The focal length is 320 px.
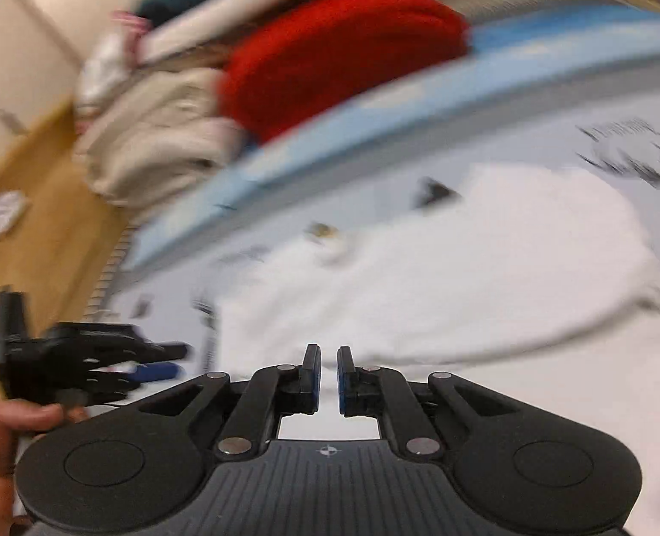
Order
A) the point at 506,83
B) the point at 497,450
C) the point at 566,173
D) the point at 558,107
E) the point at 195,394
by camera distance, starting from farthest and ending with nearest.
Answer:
the point at 506,83, the point at 558,107, the point at 566,173, the point at 195,394, the point at 497,450

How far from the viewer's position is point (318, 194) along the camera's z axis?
1.660 feet

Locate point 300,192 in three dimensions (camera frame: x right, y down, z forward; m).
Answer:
(-0.050, -0.131, 0.539)

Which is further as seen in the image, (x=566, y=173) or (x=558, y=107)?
(x=558, y=107)

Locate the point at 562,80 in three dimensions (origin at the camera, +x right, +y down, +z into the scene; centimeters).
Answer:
(39.4, -32.5, 36.5)

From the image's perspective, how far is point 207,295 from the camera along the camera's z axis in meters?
0.503

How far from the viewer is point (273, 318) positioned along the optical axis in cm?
38.6

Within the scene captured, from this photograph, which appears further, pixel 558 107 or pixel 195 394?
pixel 558 107

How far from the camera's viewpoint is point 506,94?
1.373ft

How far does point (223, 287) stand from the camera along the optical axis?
0.491 metres

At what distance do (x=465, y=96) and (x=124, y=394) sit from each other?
0.621 m

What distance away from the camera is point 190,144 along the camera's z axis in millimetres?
705

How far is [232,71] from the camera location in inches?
24.39

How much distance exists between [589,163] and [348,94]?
52.3 cm

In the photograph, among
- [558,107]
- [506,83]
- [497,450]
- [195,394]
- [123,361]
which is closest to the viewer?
[497,450]

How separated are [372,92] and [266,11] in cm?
33.3

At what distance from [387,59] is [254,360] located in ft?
2.041

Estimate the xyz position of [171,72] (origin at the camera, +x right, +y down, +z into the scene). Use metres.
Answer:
(-0.419, -0.524, 0.659)

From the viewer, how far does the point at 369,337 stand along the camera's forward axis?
0.989ft

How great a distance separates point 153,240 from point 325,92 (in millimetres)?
592

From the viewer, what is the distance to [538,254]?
0.830 ft

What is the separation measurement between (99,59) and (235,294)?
0.884 m

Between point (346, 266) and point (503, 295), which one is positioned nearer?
point (503, 295)
